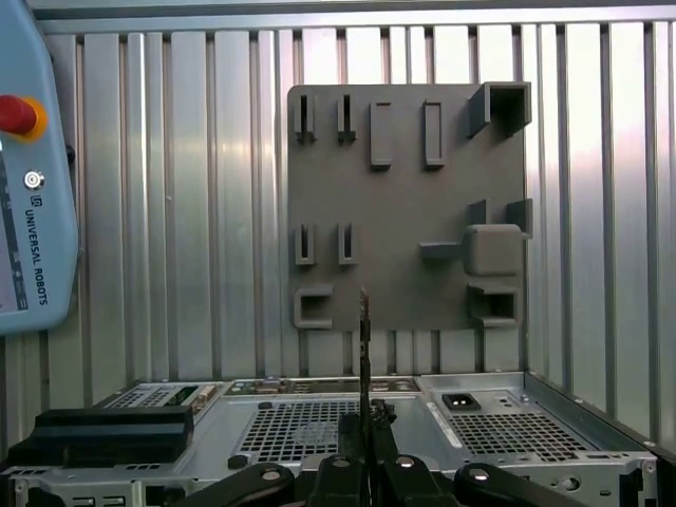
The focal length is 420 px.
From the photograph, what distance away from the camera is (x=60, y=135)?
34.4cm

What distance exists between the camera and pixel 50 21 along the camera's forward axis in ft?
1.23

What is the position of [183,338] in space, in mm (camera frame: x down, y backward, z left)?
(71, -375, 137)

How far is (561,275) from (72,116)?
462mm

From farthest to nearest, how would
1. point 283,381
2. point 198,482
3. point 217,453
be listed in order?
point 283,381 > point 217,453 > point 198,482

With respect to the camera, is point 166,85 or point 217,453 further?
point 166,85

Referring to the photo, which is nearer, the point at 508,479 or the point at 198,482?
the point at 508,479

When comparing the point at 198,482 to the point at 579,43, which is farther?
the point at 579,43

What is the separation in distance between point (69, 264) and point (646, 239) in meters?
0.50

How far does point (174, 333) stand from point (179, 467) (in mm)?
174

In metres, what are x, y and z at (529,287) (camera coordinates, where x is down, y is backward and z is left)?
(0.026, -0.374, -0.173)

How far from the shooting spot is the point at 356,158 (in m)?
0.37

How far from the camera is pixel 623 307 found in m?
0.37

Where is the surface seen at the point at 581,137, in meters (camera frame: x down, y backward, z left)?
(-0.109, -0.374, -0.221)

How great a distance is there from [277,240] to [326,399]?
0.14 m

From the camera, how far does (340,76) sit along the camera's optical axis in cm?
37.6

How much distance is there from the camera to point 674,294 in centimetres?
37.3

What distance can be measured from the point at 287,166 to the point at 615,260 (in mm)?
305

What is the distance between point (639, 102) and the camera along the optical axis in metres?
0.37

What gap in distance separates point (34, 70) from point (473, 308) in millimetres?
415

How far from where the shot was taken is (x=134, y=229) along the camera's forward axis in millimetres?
375

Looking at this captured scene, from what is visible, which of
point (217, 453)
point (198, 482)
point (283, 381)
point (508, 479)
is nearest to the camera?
point (508, 479)

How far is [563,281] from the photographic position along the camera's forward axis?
37.3 cm
